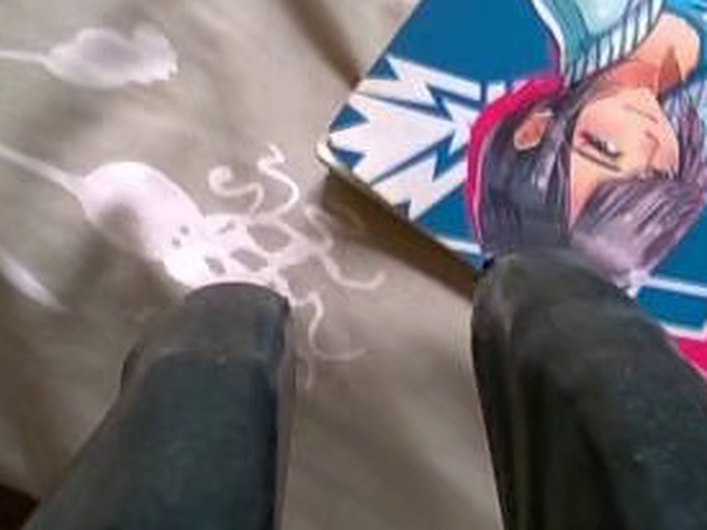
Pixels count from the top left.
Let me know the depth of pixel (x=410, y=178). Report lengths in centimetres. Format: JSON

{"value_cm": 24.3}

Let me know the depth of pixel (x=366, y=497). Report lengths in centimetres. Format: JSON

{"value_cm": 25.7}

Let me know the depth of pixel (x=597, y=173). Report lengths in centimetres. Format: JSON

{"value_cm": 24.3}

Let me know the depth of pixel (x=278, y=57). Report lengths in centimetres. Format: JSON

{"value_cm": 25.5}

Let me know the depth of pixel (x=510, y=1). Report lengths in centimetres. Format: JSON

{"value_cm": 24.5}

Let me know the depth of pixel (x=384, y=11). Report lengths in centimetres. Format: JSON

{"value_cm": 25.7}

